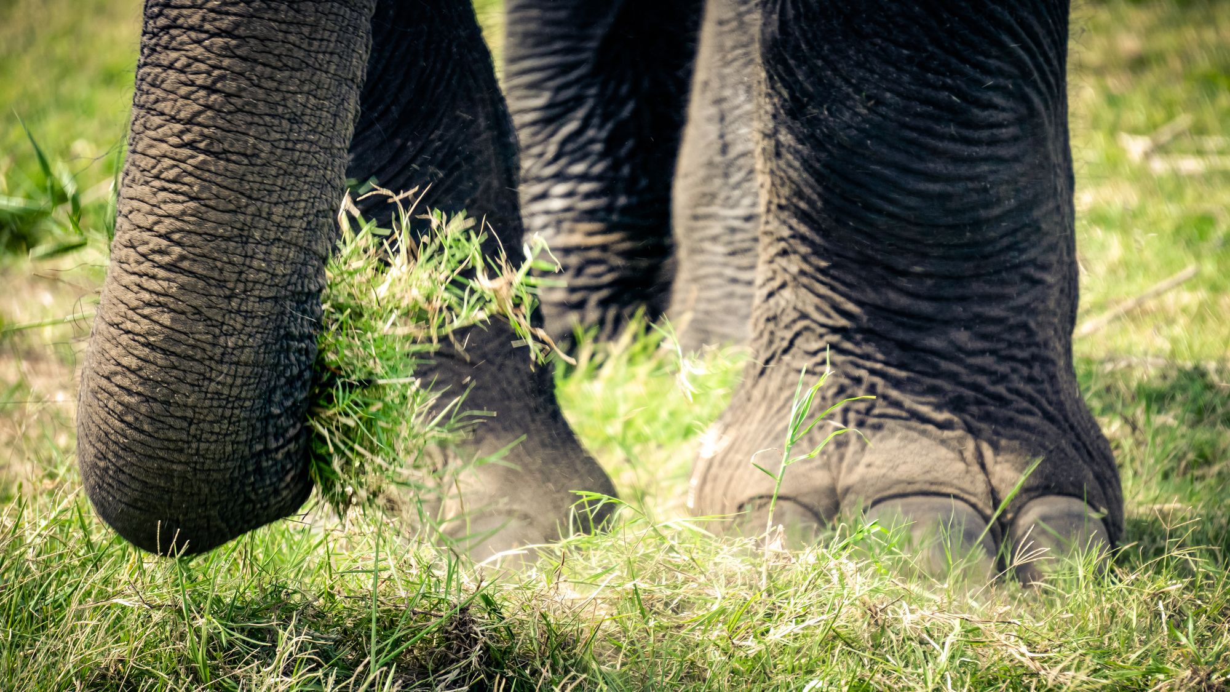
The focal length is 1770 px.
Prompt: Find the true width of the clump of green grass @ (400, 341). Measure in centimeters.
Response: Around 18.9 centimeters.

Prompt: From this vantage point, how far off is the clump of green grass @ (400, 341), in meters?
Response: Around 1.508 meters.

